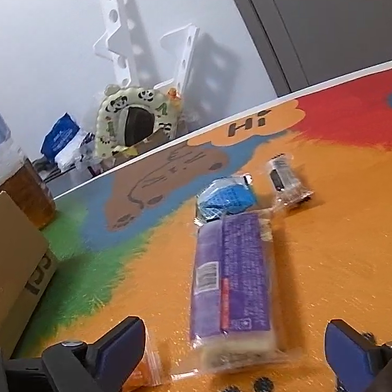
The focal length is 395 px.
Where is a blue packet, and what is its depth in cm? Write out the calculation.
Position in the image: (225, 198)
Edges: (196, 206), (252, 188)
Apparent span = sqrt((252 - 196)^2 + (206 - 188)^2) = 59 px
Actual span: about 4.5 cm
Depth = focal length * actual span / apparent span = 395 * 4.5 / 59 = 30.1 cm
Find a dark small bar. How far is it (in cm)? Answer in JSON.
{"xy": [287, 182], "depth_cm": 28.4}
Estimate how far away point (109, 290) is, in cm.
31.4
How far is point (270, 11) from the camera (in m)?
1.614
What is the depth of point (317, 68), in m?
1.765
